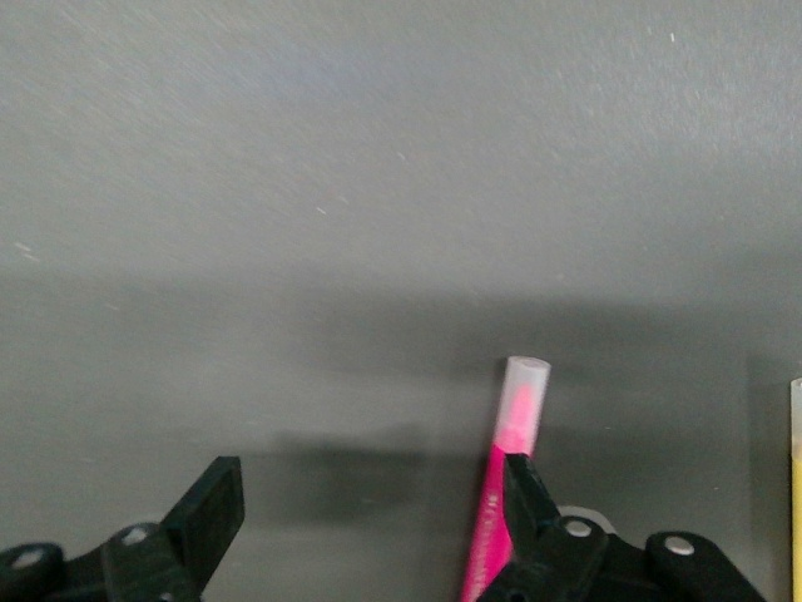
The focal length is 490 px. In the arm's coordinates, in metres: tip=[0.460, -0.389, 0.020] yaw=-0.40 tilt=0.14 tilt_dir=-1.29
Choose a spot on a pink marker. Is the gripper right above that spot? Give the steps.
Pink marker: pixel (516, 423)
Going straight down, the gripper lands at: (372, 451)
Gap right in the picture ≈ 0.055 m
Gap up in the picture ≈ 0.011 m
Picture right, in the arm's axes = (cos(yaw), sin(yaw)) = (cos(-0.40), sin(-0.40)) = (0.921, -0.389)
Picture up, in the arm's axes = (-sin(yaw), cos(yaw)) = (0.389, 0.921)
Move = gap right × picture right + gap up × picture up = 0.055 × (0.921, -0.389) + 0.011 × (0.389, 0.921) = (0.055, -0.011) m
Target = tip + move = (0.460, -0.389) + (0.055, -0.011) = (0.515, -0.400) m
Distance to move = √(0.055² + (-0.011)²) = 0.056 m
Lined up (within 0.02 m)? 0.056 ≥ 0.02, so no
